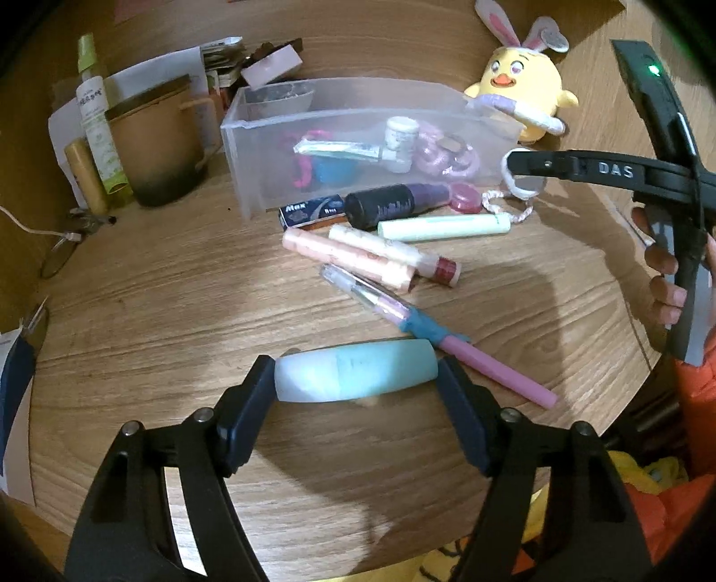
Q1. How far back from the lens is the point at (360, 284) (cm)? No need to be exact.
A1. Its depth is about 15 centimeters.

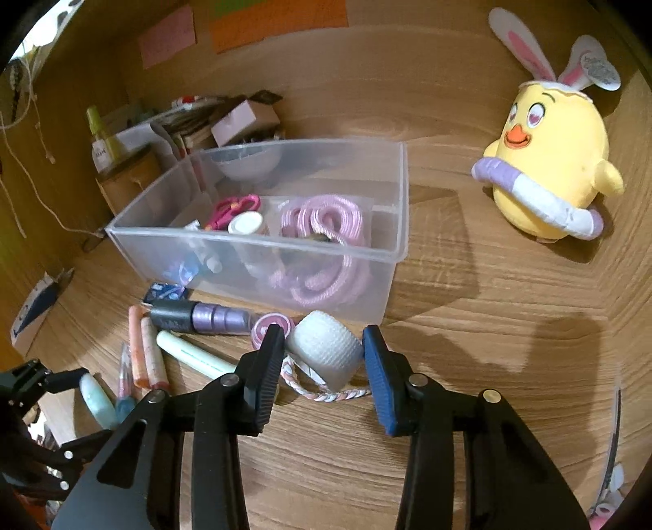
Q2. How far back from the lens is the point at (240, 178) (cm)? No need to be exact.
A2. Its depth is about 29 centimeters.

